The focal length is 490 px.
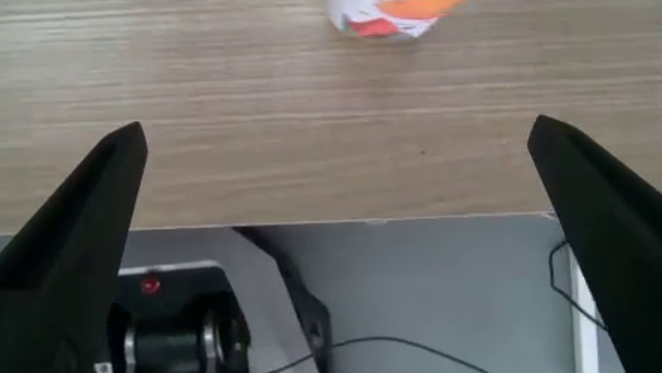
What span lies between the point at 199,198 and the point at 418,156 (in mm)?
135

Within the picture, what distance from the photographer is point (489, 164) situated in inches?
12.21

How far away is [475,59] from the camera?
0.297 metres

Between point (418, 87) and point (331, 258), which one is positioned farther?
point (331, 258)

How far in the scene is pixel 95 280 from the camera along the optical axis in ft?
0.299

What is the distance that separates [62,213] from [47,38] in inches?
9.50

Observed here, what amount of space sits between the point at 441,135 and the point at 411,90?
0.109 feet

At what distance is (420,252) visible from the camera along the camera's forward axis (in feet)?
3.431

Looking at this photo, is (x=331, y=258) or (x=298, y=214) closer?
(x=298, y=214)

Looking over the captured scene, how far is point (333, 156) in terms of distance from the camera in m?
0.297

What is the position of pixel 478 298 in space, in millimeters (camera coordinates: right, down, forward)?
(298, 228, 1035)

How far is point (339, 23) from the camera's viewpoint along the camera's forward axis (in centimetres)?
27.0

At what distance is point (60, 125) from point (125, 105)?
0.135 feet

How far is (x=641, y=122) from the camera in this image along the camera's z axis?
12.27 inches

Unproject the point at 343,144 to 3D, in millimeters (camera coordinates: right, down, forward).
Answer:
(7, -26, 297)

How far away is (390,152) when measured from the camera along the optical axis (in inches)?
11.85

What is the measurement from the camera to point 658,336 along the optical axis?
8.4 cm

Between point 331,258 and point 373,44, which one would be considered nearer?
point 373,44

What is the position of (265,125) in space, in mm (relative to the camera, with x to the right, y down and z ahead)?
(-39, -37, 290)

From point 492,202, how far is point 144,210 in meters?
0.214

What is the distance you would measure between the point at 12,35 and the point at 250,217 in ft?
0.591
